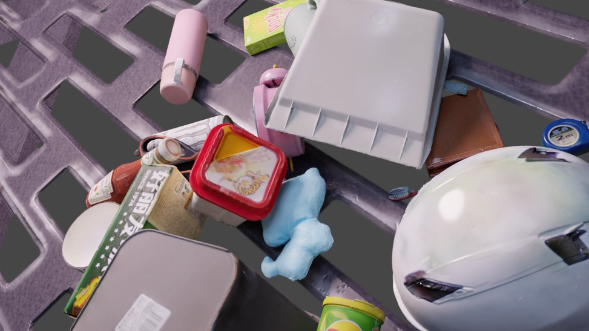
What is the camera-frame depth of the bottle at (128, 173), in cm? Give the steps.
Opposite edges: (88, 208), (177, 140)
Physical span across the view ~ 17.2 cm
Apparent span = sqrt((177 - 88)**2 + (208 - 140)**2) = 112 px
Focal length ~ 560 px
Depth = focal length * physical span / apparent span = 560 * 17.2 / 112 = 86.0 cm
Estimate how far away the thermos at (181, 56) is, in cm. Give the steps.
Opposite edges: (192, 9), (173, 104)
Physical span across the view ~ 18.0 cm
Apparent span = sqrt((192 - 173)**2 + (104 - 9)**2) = 97 px
Depth = focal length * physical span / apparent span = 560 * 18.0 / 97 = 103.9 cm
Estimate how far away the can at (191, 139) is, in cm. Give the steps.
Opposite edges: (137, 151), (234, 123)
Physical span across the view ~ 16.5 cm
Apparent span = sqrt((234 - 137)**2 + (151 - 123)**2) = 101 px
Depth = focal length * physical span / apparent span = 560 * 16.5 / 101 = 91.5 cm
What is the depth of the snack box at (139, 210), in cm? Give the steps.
Opposite edges: (158, 164), (75, 318)
Physical span across the view ~ 24.5 cm
Apparent span = sqrt((158 - 75)**2 + (318 - 164)**2) = 175 px
Depth = focal length * physical span / apparent span = 560 * 24.5 / 175 = 78.4 cm
